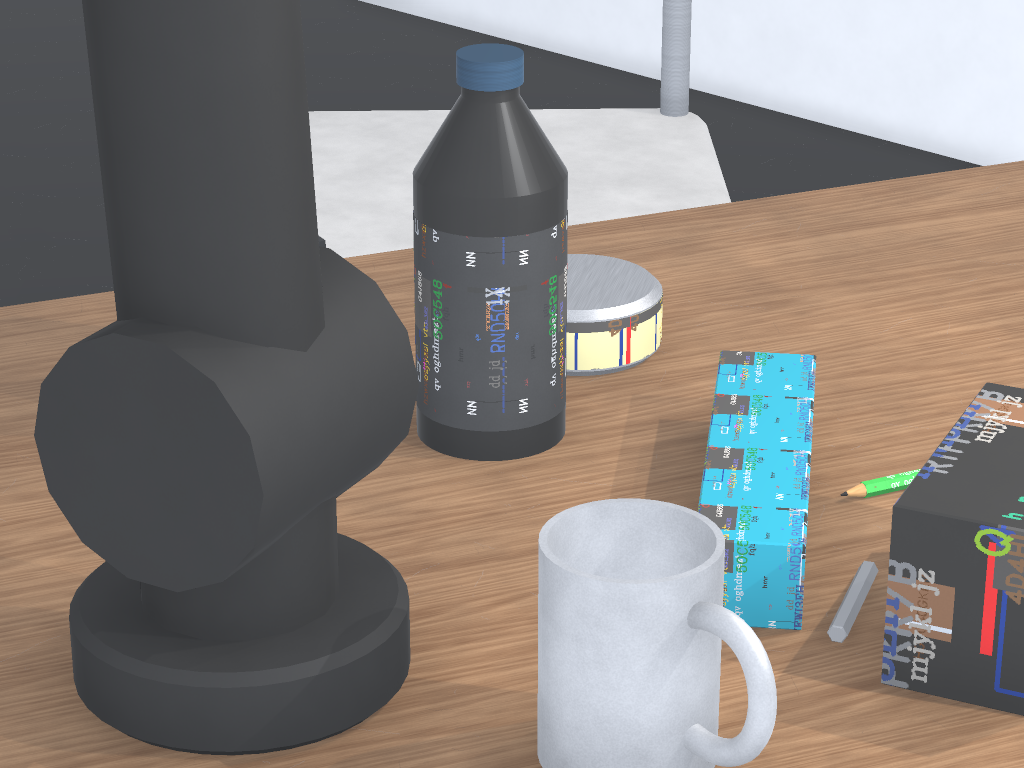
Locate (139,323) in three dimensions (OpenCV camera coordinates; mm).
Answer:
(-132, -21, 912)

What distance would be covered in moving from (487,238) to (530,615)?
0.183 metres

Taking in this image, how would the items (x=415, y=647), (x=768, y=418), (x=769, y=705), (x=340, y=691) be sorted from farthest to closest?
(x=768, y=418)
(x=415, y=647)
(x=340, y=691)
(x=769, y=705)

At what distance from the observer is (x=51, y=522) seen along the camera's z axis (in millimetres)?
1125

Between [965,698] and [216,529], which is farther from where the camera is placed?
[965,698]

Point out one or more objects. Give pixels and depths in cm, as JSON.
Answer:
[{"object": "mug", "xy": [640, 641], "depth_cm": 89.6}]

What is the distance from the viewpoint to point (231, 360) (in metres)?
0.903

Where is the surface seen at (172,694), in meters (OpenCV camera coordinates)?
(-0.124, 0.113, 0.939)

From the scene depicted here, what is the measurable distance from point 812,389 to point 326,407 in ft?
1.004

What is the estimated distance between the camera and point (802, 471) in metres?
1.082

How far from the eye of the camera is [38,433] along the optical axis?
0.939 meters

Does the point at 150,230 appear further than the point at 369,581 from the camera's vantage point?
No

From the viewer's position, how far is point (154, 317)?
2.998 ft

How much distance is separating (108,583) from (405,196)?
4.401ft

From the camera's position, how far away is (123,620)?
0.973 m

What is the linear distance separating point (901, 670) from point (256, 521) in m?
0.262

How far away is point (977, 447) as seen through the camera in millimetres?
1013

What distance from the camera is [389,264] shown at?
1.410 metres
